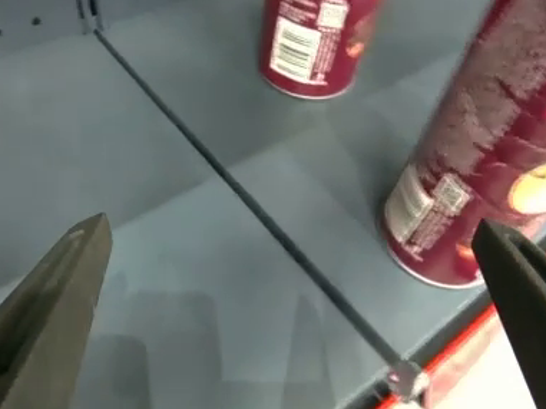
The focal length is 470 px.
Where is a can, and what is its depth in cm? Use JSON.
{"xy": [320, 17], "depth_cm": 26.0}
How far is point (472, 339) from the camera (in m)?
0.234
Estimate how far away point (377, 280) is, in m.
0.239
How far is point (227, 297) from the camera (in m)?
0.220
